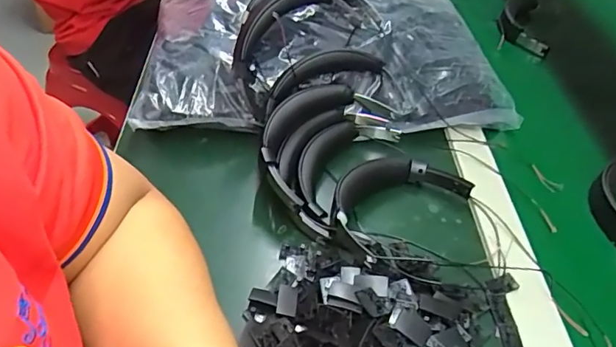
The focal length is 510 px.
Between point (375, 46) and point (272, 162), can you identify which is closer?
point (272, 162)

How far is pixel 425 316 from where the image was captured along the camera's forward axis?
0.370m

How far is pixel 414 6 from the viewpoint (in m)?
0.586

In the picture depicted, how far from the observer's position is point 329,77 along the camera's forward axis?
0.512 meters

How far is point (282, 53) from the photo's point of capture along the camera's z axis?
0.512 meters

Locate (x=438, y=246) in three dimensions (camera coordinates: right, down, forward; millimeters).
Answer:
(116, 65, 458)

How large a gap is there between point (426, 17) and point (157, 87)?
1.025ft

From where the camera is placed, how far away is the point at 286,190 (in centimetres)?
42.7

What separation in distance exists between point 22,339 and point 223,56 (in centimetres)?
35.2

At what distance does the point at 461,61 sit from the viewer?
22.42 inches

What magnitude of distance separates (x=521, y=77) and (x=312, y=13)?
425 mm

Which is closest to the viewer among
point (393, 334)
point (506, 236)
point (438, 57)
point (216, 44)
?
point (393, 334)

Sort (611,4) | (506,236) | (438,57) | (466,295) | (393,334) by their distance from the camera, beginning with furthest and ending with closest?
(611,4)
(438,57)
(506,236)
(466,295)
(393,334)

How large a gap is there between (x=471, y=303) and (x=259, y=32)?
1.055 feet

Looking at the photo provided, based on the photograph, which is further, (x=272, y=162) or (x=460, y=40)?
(x=460, y=40)

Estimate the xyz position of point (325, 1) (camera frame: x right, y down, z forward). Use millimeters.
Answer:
(17, -174, 511)

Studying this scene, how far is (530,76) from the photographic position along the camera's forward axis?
784 mm

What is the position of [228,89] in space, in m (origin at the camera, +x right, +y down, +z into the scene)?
(-0.081, -0.084, 0.506)

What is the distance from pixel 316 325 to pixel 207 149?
23.3 cm

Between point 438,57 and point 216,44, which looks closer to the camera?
point 216,44

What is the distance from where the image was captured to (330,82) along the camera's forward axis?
0.517 metres

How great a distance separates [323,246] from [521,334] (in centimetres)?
16.8

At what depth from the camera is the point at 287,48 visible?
520 mm
